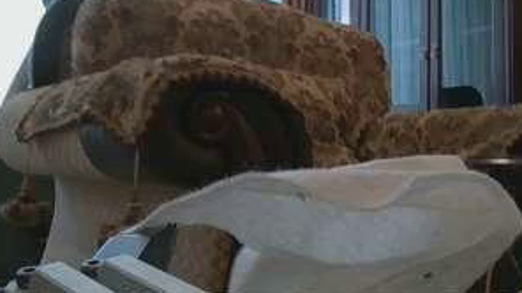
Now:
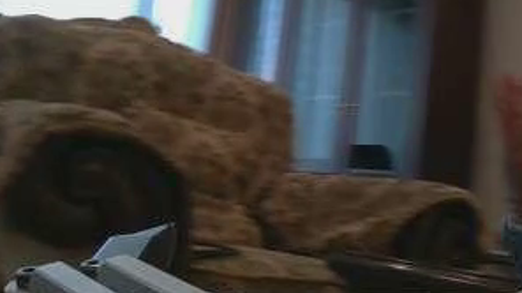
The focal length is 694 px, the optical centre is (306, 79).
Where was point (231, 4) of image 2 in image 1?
out of view
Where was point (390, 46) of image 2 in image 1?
out of view
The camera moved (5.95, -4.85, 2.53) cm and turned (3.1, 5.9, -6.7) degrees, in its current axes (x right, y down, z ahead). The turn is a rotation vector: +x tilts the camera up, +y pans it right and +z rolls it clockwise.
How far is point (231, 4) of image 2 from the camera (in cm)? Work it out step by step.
Match in image 1: out of view, so can't triangulate
Estimated depth ~ 442.6 cm
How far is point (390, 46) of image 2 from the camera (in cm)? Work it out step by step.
Match in image 1: out of view, so can't triangulate
Estimated depth ~ 340.3 cm
